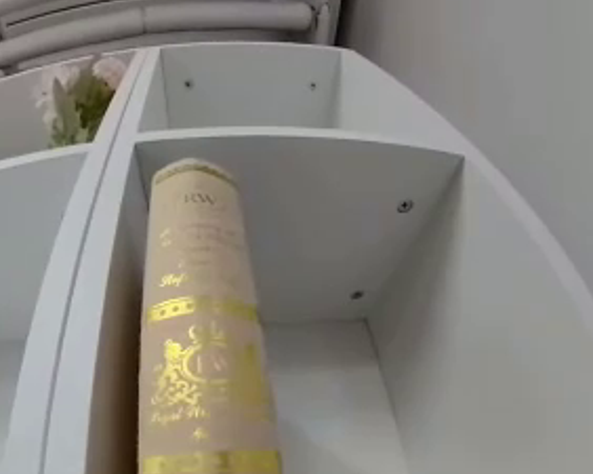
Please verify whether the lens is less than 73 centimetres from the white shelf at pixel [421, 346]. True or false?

true

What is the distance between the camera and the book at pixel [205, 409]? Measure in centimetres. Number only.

7.9

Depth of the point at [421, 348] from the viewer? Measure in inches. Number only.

12.9

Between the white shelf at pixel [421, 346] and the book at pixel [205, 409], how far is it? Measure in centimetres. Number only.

30.3

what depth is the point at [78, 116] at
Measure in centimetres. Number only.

35.9

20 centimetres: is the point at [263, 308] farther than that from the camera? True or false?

true

